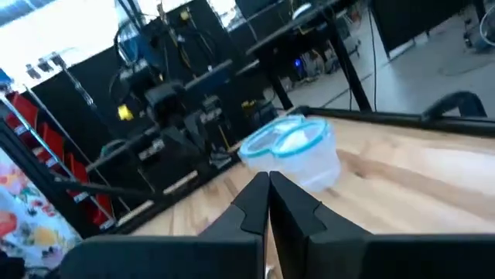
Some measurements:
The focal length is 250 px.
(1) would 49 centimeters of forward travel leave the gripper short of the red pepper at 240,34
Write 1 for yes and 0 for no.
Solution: There isn't a red pepper in this view.
